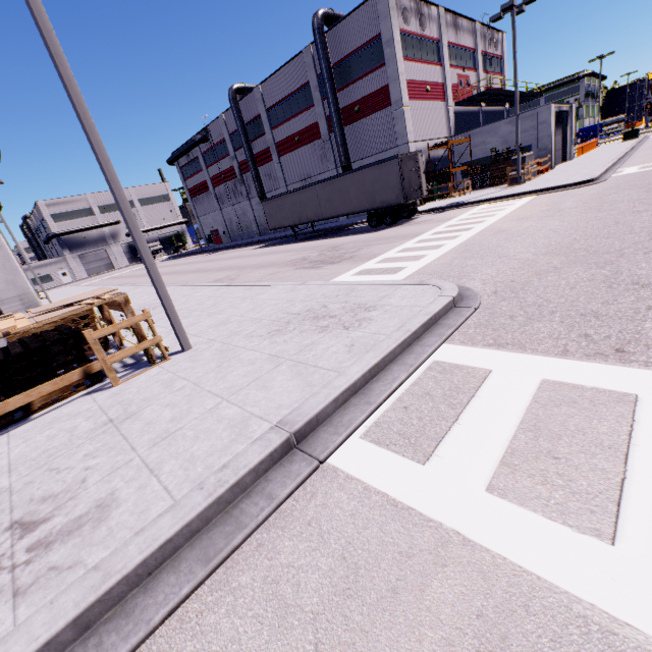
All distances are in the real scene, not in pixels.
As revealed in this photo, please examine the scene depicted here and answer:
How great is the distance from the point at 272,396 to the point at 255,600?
240cm

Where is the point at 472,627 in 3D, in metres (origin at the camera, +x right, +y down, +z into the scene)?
(0.89, 1.84, 2.00)

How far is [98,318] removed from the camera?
11273 mm

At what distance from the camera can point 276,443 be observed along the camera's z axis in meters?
3.59

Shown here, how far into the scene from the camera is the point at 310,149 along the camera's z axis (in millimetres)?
33250

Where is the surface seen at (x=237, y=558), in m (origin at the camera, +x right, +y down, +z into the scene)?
(-0.75, 1.98, 2.78)

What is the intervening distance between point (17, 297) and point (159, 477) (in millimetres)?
10644

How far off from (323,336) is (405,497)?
3.57m

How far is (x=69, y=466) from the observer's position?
166 inches

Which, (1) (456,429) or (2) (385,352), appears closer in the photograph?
(1) (456,429)

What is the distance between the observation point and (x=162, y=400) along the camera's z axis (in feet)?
17.4

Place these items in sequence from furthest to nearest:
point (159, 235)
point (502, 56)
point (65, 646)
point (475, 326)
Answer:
point (159, 235)
point (502, 56)
point (475, 326)
point (65, 646)

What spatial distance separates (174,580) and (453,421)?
301 cm

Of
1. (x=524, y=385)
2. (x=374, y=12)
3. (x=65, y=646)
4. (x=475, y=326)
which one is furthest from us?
(x=374, y=12)

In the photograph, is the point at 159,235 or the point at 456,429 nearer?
the point at 456,429

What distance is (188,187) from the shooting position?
5278 cm

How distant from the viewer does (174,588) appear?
8.53 feet

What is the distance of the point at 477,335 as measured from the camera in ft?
17.3

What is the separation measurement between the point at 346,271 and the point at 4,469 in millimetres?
10030

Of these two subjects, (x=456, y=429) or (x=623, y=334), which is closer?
(x=456, y=429)

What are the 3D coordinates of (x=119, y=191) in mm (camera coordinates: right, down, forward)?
(-3908, -2557, 6176)

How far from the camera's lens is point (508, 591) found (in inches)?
83.1

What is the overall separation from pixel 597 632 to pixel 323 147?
35910 mm
